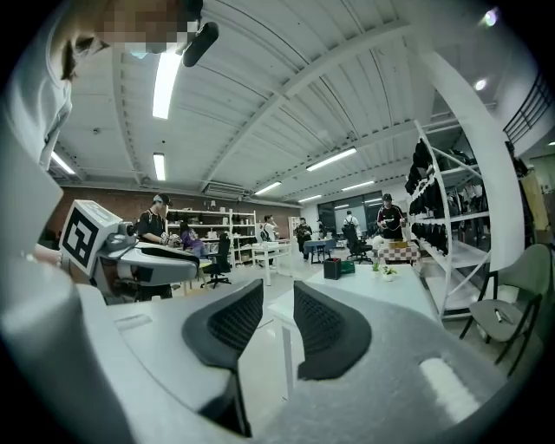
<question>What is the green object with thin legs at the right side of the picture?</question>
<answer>A chair</answer>
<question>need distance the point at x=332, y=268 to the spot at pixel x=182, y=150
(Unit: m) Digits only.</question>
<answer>3.23</answer>
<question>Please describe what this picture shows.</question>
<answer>The picture shows a wide-angle view past two black gripper fingers into a large, brightly lit workroom with white tables, shelving and several people.</answer>
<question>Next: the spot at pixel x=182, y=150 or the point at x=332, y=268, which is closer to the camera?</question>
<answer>point at x=332, y=268</answer>
